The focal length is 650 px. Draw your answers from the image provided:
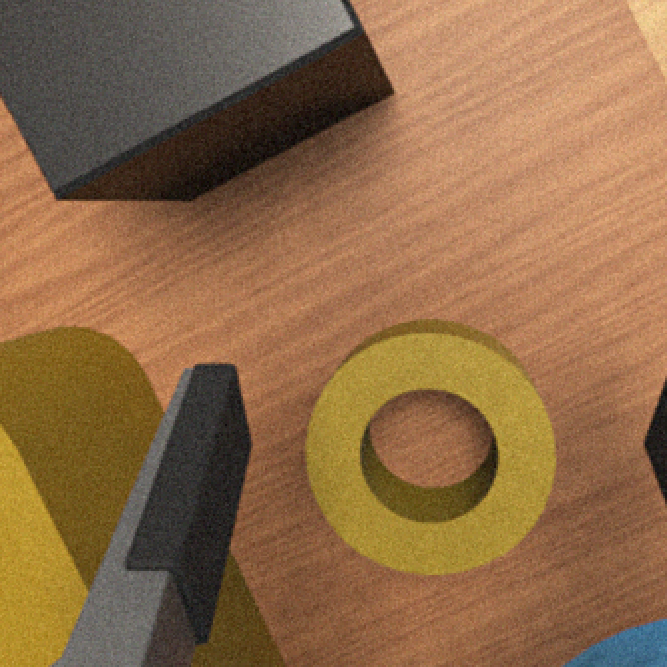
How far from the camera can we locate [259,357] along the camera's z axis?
0.571 ft

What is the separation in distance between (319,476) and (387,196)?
7.0cm

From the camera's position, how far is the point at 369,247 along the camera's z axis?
163 millimetres

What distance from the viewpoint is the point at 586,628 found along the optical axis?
0.567 feet

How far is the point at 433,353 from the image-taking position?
0.146 meters

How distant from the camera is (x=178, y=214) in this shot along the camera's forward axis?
0.559 feet

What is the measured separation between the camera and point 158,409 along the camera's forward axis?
0.179 metres

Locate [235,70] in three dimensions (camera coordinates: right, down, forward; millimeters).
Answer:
(-16, -42, 102)

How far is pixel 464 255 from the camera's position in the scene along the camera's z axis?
0.159m

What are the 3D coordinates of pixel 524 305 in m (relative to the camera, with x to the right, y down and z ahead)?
(0.048, -0.007, 0.159)

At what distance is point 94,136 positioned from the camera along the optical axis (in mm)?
109

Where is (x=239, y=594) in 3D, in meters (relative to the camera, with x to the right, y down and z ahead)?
(-0.024, 0.068, 0.182)

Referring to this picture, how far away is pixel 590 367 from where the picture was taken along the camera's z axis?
6.26 inches

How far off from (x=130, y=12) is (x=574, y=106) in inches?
3.97
